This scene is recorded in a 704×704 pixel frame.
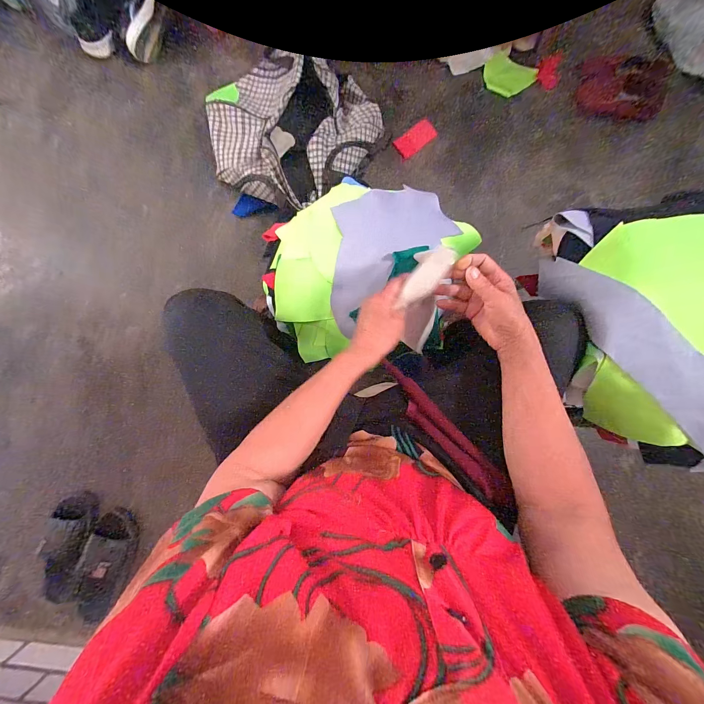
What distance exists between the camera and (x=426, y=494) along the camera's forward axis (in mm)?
305

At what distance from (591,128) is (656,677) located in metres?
1.187

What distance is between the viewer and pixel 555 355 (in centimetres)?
44.8

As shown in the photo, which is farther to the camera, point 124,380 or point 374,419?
point 124,380

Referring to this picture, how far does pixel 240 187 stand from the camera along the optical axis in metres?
0.885

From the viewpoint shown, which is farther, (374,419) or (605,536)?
(374,419)

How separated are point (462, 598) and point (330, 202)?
591 millimetres

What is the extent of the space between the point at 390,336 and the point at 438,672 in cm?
31.1

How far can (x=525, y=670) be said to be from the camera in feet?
0.552

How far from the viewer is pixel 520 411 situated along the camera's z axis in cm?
38.0

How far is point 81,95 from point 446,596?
4.958 ft

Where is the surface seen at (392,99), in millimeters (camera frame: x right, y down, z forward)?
(122, -760, 920)

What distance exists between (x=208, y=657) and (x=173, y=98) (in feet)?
4.364

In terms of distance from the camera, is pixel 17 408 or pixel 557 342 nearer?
pixel 557 342

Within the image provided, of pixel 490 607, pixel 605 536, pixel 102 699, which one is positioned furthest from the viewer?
pixel 605 536

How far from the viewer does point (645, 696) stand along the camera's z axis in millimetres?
177

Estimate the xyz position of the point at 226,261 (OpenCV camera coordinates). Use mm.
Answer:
(-371, -269, 905)

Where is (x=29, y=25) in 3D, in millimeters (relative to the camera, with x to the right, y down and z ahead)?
(-1031, -1044, 978)

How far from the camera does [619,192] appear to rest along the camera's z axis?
0.831m

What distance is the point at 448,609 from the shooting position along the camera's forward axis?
0.629ft

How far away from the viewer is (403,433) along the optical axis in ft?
1.346

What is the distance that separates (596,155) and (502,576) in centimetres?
111.5

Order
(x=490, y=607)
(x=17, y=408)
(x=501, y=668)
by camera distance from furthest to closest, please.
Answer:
(x=17, y=408) > (x=490, y=607) > (x=501, y=668)
